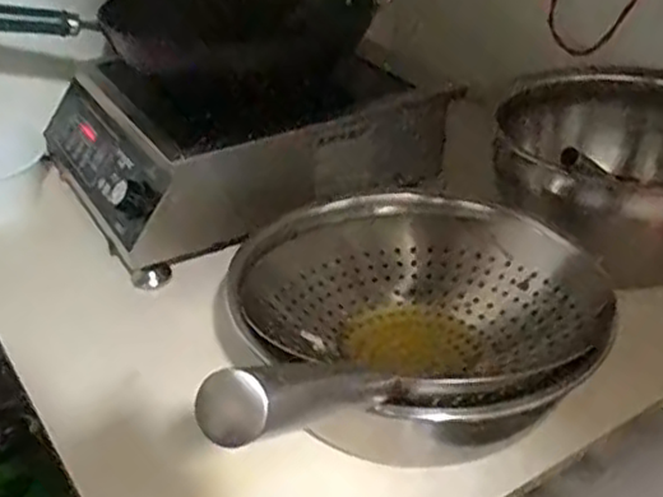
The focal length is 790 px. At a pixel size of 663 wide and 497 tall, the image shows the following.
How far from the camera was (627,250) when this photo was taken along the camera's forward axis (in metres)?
0.799

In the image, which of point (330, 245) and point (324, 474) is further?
point (330, 245)

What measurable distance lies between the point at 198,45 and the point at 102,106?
5.35 inches

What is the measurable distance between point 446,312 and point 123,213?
0.357m

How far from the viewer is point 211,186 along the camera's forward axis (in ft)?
2.683

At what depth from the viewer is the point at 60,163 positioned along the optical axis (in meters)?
1.001

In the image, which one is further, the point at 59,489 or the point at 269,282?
the point at 59,489

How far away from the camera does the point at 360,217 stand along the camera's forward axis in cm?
77.9

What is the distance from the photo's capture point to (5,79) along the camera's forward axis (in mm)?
1018

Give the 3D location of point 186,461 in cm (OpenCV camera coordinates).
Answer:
(-12.3, 18.2, 66.8)

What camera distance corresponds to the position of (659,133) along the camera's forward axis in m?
0.923

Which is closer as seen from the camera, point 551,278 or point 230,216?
point 551,278

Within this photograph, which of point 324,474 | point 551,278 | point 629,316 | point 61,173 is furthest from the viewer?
point 61,173

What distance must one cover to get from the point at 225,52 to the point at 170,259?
0.274 m

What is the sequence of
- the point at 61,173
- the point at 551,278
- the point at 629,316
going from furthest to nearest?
the point at 61,173 > the point at 629,316 > the point at 551,278

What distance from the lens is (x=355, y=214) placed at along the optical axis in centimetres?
77.7

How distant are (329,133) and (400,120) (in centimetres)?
9.2

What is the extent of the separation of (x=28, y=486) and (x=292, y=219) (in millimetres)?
588

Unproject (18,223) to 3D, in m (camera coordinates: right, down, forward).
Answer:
(-0.423, -0.034, 1.048)

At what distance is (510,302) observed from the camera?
736mm

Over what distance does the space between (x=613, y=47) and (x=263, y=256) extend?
529 millimetres

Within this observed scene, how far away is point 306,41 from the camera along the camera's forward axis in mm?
989

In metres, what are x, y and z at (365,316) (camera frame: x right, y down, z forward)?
(0.032, 0.065, 0.751)
